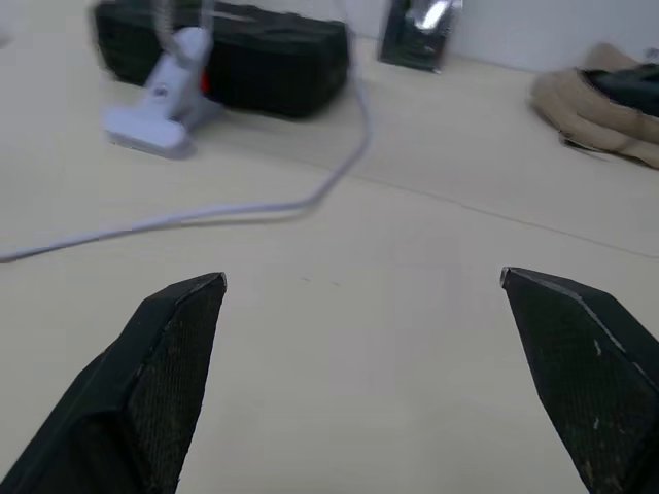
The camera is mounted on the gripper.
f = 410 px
what's the real distance pixel (626, 122) to pixel (598, 146)
I need it in centimeters.
3.1
Taking depth into account, what's the distance between pixel (213, 57) and pixel (385, 70) (centimeters)?
28.2
How much distance separates the camera from pixel (136, 125) (centimeters)?
31.7
Estimate the distance between the camera and pixel (598, 146). I need it in centimeters.
42.2
Report the point-to-point distance between pixel (184, 160) and pixel (610, 171). I need it in centimeters.
40.2
